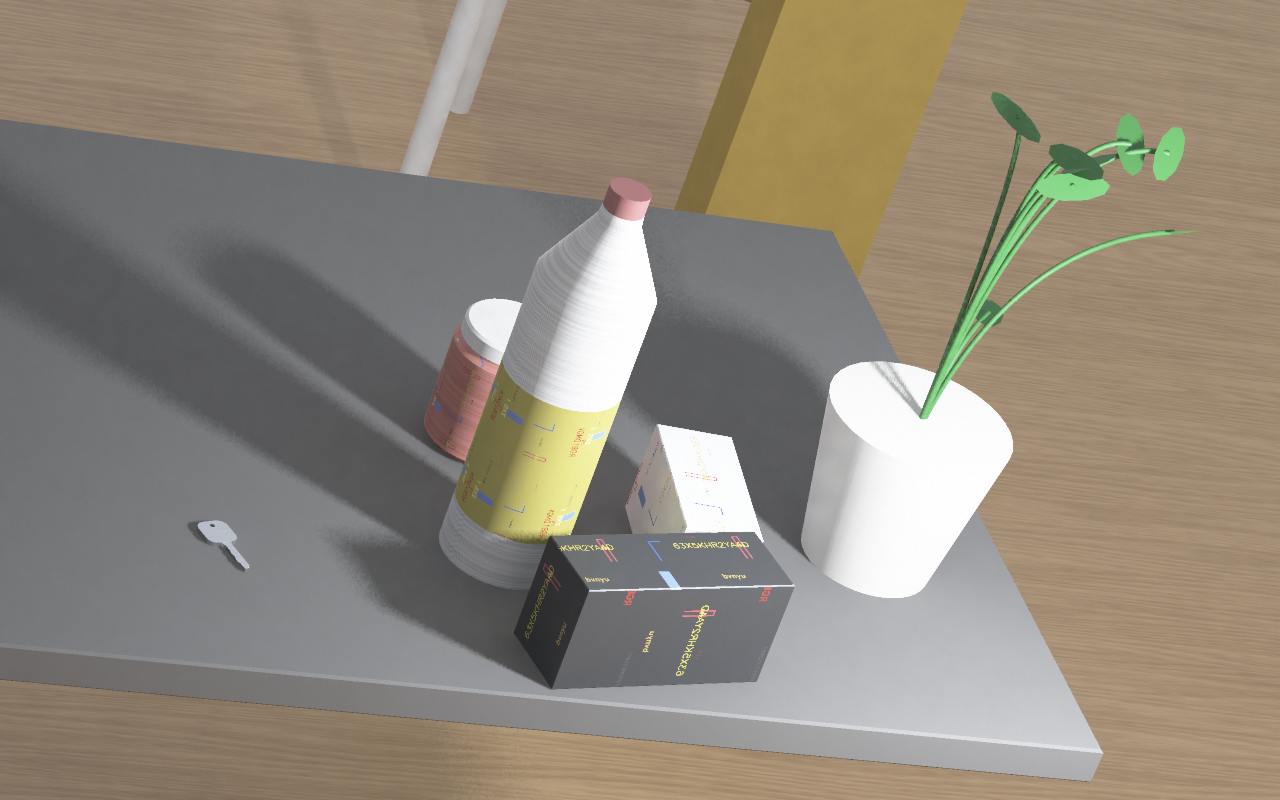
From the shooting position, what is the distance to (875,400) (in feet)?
13.153

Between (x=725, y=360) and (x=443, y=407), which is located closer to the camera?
(x=443, y=407)

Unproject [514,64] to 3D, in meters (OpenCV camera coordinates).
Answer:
(-0.140, -0.374, 6.135)

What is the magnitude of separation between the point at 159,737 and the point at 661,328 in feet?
2.700

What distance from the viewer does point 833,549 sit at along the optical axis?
4019mm

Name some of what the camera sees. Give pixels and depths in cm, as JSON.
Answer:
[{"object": "bottle", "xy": [554, 394], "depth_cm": 380.2}, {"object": "key", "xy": [221, 539], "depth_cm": 381.7}]

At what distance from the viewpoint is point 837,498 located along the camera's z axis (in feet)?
13.116

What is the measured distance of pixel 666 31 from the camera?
6.320 meters

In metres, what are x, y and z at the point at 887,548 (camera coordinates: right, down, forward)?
(0.180, 0.108, 4.000)

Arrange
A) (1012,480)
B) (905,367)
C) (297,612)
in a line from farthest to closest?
(1012,480)
(905,367)
(297,612)

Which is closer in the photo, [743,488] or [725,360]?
[743,488]

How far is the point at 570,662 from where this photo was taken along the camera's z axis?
3.788 metres

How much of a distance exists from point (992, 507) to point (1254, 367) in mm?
558

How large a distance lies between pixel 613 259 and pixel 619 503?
0.313 meters

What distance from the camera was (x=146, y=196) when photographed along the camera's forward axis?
4183 millimetres

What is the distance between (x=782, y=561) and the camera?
4032mm

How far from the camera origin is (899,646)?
13.073 ft

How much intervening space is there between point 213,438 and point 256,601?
19.5cm
